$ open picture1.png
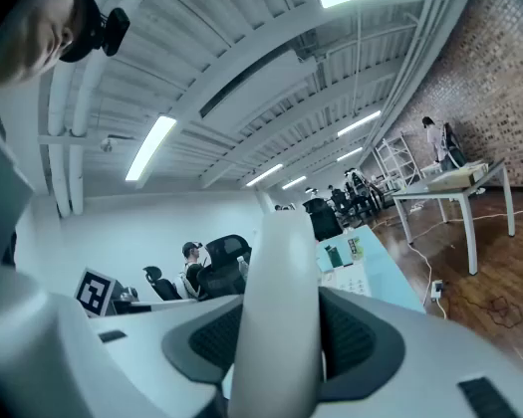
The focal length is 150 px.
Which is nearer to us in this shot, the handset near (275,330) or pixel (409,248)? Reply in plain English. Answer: That would be the handset near (275,330).
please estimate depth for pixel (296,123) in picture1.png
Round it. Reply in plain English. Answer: Somewhere near 269cm.
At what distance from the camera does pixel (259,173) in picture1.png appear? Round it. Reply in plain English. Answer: It's 456cm away.
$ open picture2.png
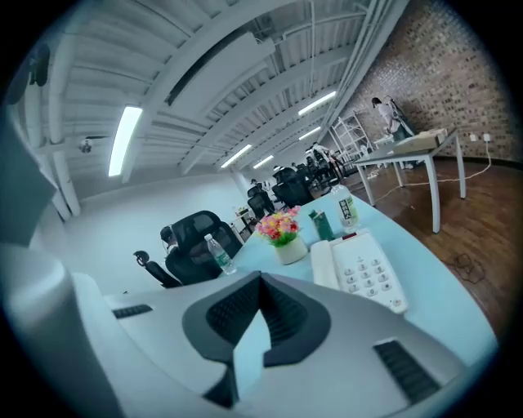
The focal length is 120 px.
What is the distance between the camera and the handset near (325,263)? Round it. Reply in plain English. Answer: Around 24cm.
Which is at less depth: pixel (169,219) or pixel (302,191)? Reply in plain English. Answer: Going with pixel (302,191).
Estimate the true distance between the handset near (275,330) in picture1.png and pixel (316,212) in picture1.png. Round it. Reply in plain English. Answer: I'd say 163cm.
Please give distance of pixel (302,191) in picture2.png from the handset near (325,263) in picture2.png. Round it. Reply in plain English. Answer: 121cm
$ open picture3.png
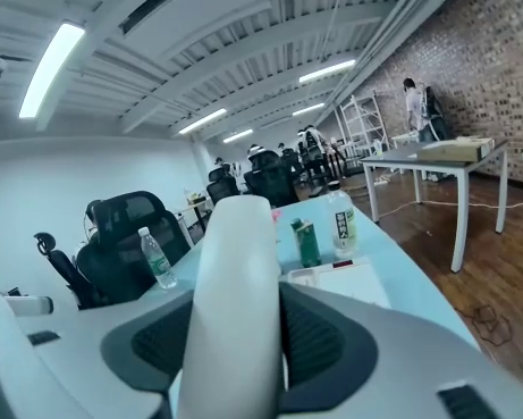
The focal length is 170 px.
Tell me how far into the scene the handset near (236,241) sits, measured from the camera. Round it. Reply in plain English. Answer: About 10cm from the camera.
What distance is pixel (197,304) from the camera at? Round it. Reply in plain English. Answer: I'd estimate 8cm.
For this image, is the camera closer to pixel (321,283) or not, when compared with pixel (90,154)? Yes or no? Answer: yes
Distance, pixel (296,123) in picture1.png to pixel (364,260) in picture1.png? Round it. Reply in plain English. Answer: roughly 289cm
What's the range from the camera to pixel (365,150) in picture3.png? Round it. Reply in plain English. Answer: Around 425cm.
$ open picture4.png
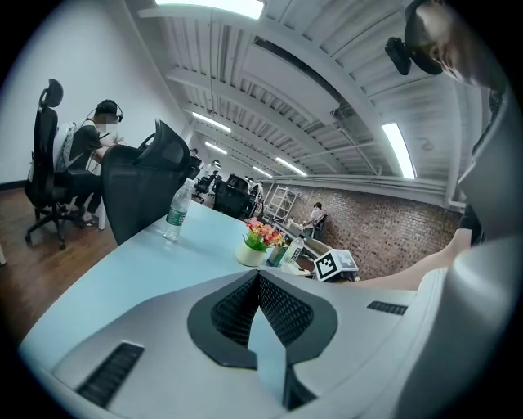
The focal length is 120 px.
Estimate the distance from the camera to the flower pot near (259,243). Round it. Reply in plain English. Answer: The flower pot near (259,243) sits about 47cm away.
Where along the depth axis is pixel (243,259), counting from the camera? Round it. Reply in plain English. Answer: Maybe 48cm.
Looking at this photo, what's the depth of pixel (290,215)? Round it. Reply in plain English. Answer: It's roughly 527cm from the lens.
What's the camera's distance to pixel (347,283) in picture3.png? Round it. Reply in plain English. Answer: Roughly 27cm.
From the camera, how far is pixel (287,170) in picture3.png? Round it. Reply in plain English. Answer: It's roughly 135cm from the lens.
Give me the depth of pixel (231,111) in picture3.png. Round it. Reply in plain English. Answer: It's roughly 429cm from the lens.
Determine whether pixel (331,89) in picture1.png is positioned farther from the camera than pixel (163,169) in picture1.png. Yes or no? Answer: no
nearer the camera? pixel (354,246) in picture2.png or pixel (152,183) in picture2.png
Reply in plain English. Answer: pixel (354,246) in picture2.png
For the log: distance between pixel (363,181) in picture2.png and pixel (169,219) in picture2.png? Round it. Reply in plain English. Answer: Approximately 381cm.
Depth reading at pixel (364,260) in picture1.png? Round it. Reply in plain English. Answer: Its depth is about 54cm.
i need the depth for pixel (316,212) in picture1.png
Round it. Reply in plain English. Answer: Close to 159cm.
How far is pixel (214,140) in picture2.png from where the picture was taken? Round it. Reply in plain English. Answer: It's roughly 262cm from the lens.
